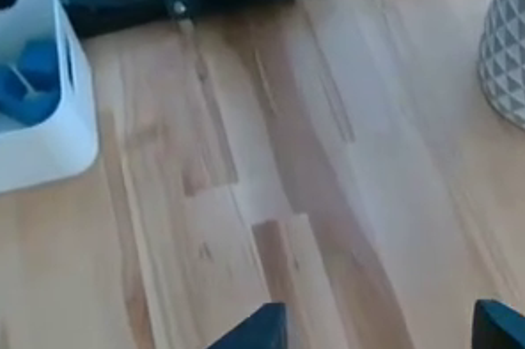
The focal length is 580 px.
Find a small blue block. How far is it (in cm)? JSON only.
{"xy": [39, 66], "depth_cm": 45.9}
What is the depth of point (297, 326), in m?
0.413
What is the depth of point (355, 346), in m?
0.408
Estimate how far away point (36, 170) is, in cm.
43.7
